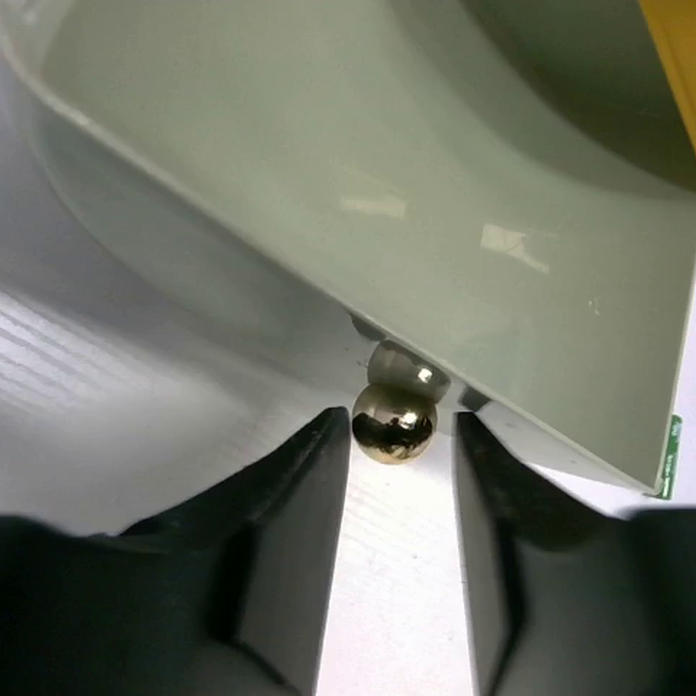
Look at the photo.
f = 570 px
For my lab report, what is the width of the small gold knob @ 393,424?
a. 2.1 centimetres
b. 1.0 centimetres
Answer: a
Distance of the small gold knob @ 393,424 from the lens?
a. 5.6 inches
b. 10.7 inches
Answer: a
